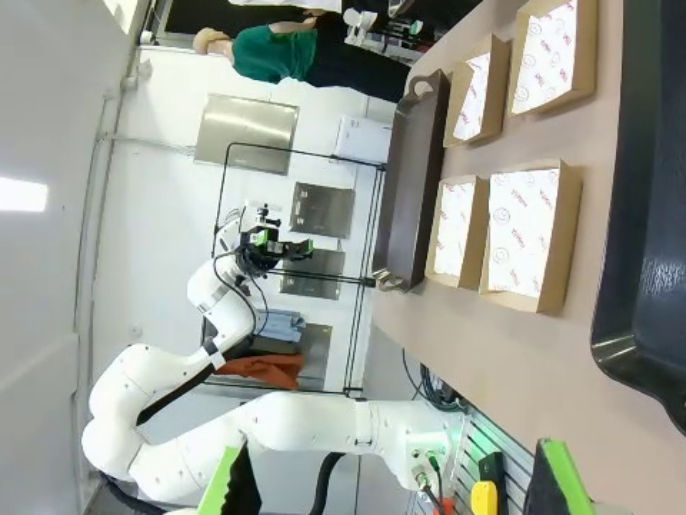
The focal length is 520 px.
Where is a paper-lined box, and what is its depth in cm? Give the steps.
Location: (460, 211)
Edges: (451, 285), (468, 176)
Size in pixels = sqrt((468 - 451)**2 + (285 - 176)**2) = 110 px
Actual size ~ 14.5 cm
Depth = focal length * actual size / size in pixels = 520 * 14.5 / 110 = 68.5 cm
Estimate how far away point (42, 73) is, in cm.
249.0
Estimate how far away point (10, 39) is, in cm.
201.5
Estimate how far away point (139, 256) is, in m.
4.190
